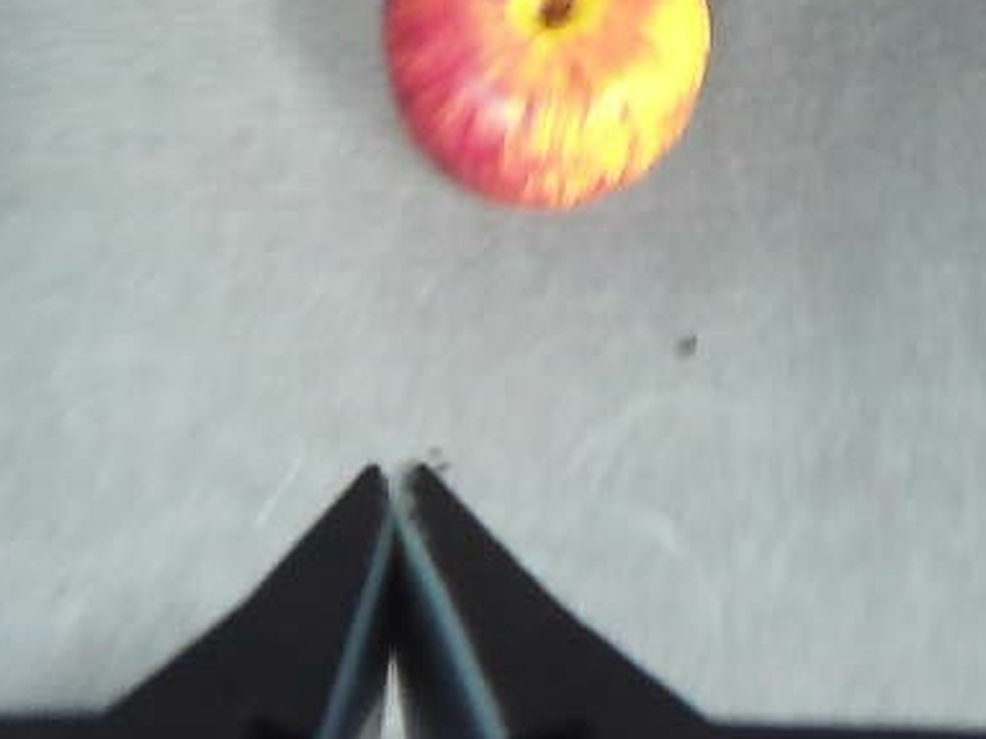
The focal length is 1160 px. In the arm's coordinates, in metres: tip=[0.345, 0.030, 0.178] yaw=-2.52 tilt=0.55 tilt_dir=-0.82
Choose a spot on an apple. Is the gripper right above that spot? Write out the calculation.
Apple: at (549, 39)
Going straight down, the gripper lands at: (445, 480)
Gap right in the picture ≈ 0.024 m
Gap up in the picture ≈ 0.091 m
Picture right, in the arm's axes = (cos(yaw), sin(yaw)) = (cos(-2.52), sin(-2.52)) = (-0.813, -0.582)
Picture up, in the arm's axes = (-sin(yaw), cos(yaw)) = (0.582, -0.813)
Move = gap right * picture right + gap up * picture up = 0.024 * (-0.813, -0.582) + 0.091 * (0.582, -0.813) = (0.033, -0.088) m
Target = tip + move = (0.345, 0.030) + (0.033, -0.088) = (0.378, -0.058) m
Length of the move = sqrt(0.033^2 + (-0.088)^2) = 0.094 m
Lined up (within 0.02 m)? 0.094 >= 0.02, so no
